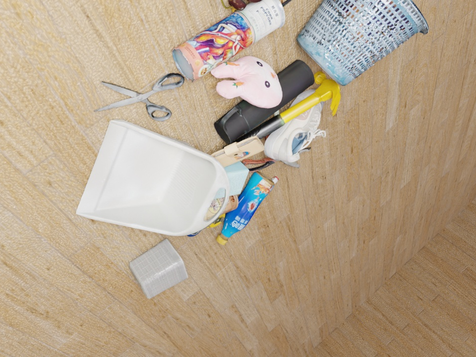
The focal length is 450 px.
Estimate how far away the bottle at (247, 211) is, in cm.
121.7
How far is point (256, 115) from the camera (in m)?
0.967
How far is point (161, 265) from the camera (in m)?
1.080
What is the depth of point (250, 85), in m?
0.888
